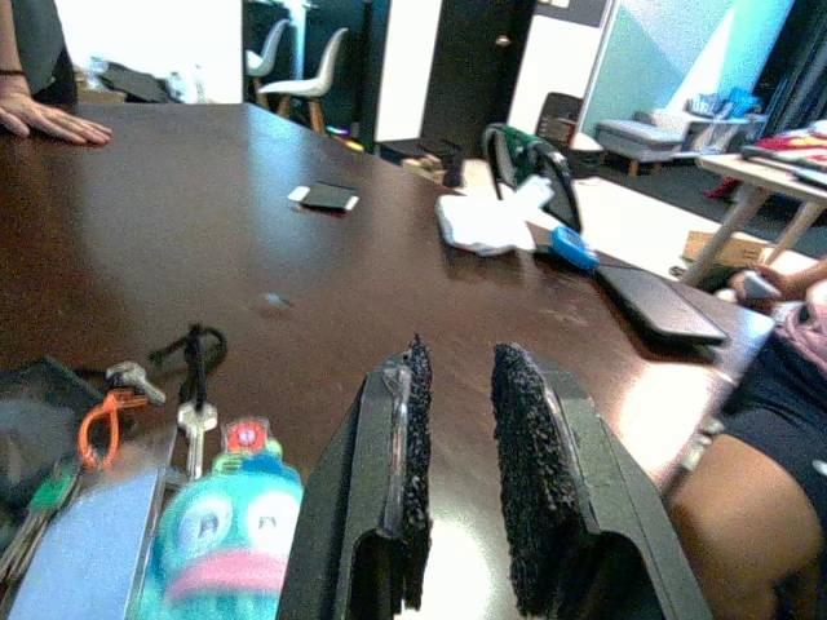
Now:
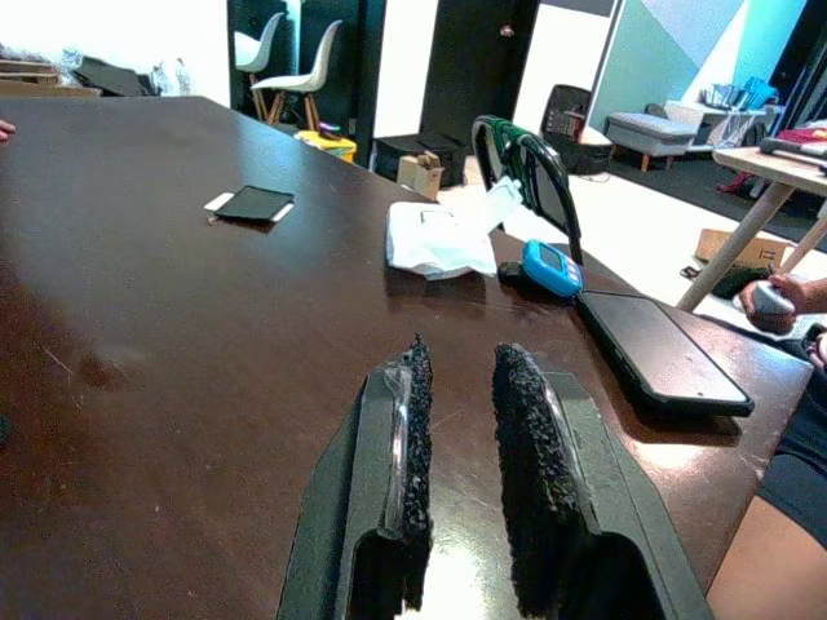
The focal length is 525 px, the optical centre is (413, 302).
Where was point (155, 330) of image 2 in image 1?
[287, 285]
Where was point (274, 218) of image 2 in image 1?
[347, 207]
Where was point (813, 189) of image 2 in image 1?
[789, 193]
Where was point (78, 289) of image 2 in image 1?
[218, 257]
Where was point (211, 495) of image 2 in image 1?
hidden
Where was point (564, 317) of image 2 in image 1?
[585, 282]
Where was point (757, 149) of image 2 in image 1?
[738, 155]
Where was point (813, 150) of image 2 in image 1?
[788, 157]
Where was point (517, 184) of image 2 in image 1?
[546, 181]
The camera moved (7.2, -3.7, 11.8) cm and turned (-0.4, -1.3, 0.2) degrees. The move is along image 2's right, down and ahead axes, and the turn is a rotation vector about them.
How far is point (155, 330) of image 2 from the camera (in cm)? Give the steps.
Same point in image 1: (287, 285)
Lens distortion: small
Without the rotation = (287, 285) rotated by (0.4, 1.3, -0.2) degrees = (299, 282)
Shift in x = 299 − 155 = 144 px
Pixels from centre = 299 − 413 = -114 px
Depth = (focal length × move right − pixels from centre × move ahead) / shift = (525 × 7.2 − (-114) × 11.8) / 144 = (3780 − (-1345.2)) / 144 = 5125.2 / 144 = 35.6 cm
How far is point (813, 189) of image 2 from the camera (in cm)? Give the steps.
Same point in image 1: (789, 193)
Lens distortion: small
Without the rotation = (789, 193) rotated by (0.4, 1.3, -0.2) degrees = (808, 186)
Shift in x = 808 − 813 = -5 px, too small to triangulate
Depth by eye ≈ 107.8 cm
